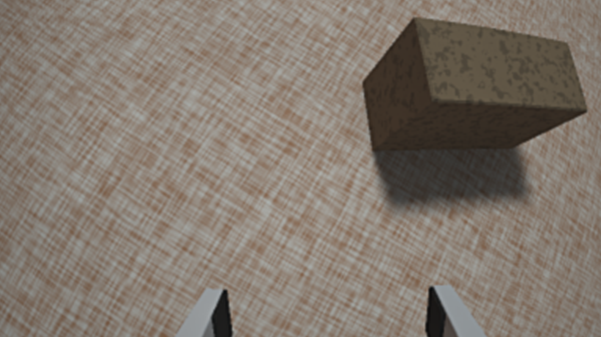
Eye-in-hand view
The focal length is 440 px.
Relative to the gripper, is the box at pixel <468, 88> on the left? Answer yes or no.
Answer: No
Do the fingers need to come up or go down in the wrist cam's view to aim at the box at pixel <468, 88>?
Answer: Up
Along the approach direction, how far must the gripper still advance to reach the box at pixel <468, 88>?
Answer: 28 mm
